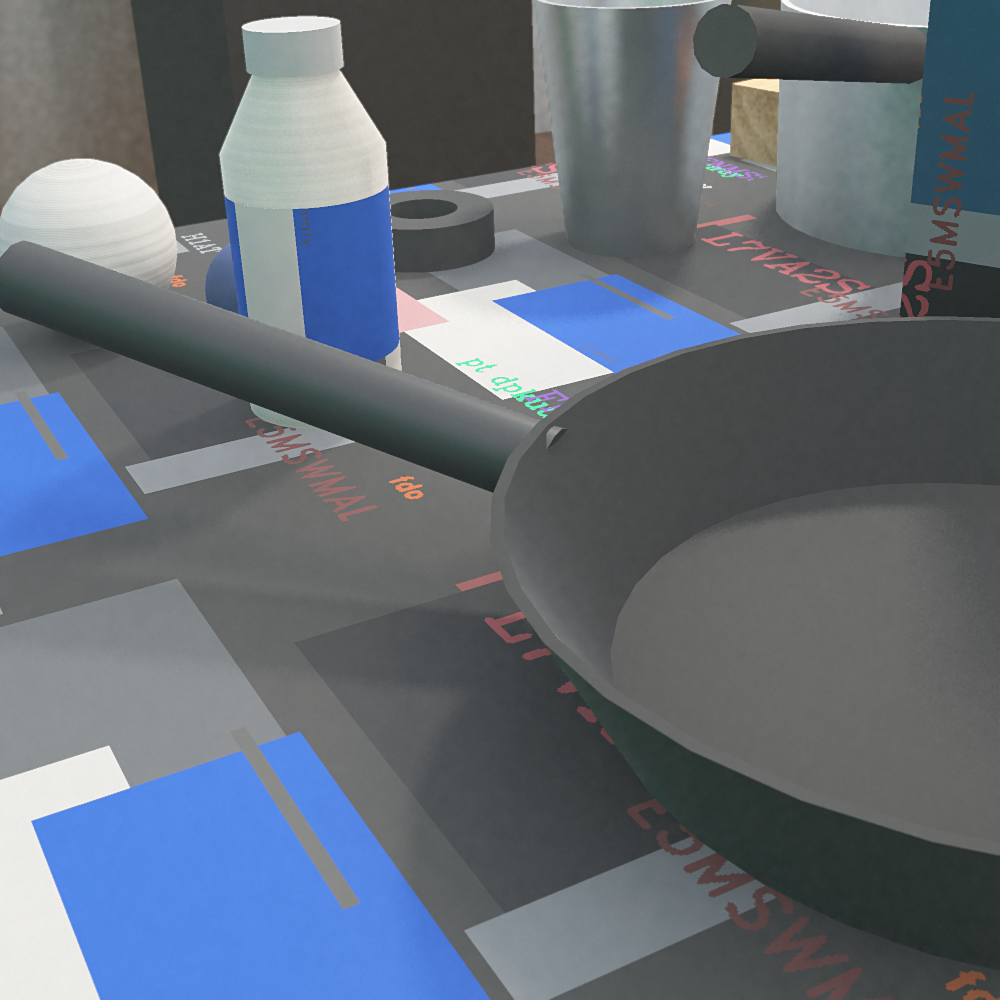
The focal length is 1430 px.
The spot at (x=293, y=844) and the bottle at (x=309, y=198) differ in depth, and the closer of them is the spot at (x=293, y=844).
In camera coordinates, the spot at (x=390, y=28) has a depth of 199.1 cm.
The 3D distance between the spot at (x=58, y=721) and the bottle at (x=309, y=198) comes to 18.5 cm.
With the spot at (x=58, y=721) set to zero depth, the spot at (x=90, y=43) sits at 267.5 cm.
Straight-line distance, the spot at (x=451, y=465) to the spot at (x=939, y=562): 13.0 cm.
The spot at (x=939, y=562) is at a depth of 37.4 cm.
